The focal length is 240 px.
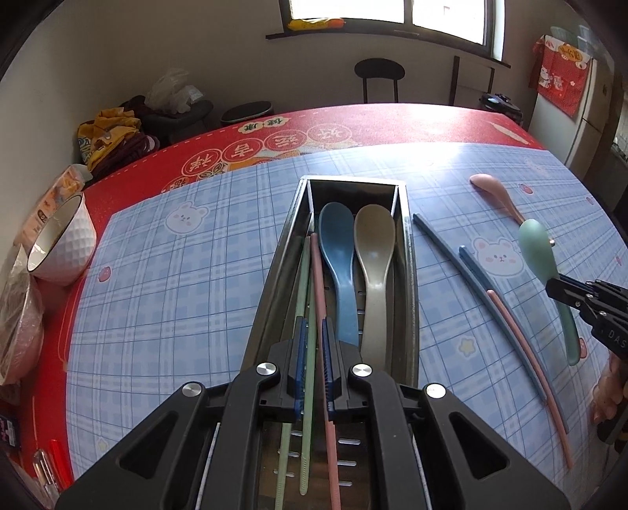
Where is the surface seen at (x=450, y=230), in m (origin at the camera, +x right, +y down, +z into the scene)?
(0.141, -0.032, 0.217)

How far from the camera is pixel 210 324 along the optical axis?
0.595ft

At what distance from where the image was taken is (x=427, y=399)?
0.06 m

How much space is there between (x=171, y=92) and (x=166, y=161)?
1.965ft

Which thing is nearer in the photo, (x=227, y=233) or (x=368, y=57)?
(x=227, y=233)

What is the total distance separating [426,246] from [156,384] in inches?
10.55

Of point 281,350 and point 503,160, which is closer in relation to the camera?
point 281,350

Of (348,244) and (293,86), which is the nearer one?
(348,244)

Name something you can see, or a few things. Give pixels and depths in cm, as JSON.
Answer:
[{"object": "checked mat", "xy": [177, 294], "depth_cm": 20.1}, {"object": "metal tray", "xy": [410, 275], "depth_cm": 14.5}, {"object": "beige spoon", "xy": [373, 259], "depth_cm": 18.8}, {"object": "green chopstick", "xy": [301, 283], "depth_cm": 18.8}, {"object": "blue spoon", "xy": [336, 251], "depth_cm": 19.2}, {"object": "pink spoon", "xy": [497, 192], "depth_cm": 22.9}]

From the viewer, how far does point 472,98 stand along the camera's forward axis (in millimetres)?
1029

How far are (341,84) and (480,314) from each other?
1211 mm

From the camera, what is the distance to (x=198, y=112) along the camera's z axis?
750 millimetres

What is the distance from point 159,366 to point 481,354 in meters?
0.26

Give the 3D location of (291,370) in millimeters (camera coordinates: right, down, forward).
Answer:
(-7, 39, 80)

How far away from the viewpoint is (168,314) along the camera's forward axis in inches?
7.44

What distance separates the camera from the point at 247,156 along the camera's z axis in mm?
337

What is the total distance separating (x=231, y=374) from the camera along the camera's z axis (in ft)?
0.51

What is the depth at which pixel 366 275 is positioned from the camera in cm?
17.7
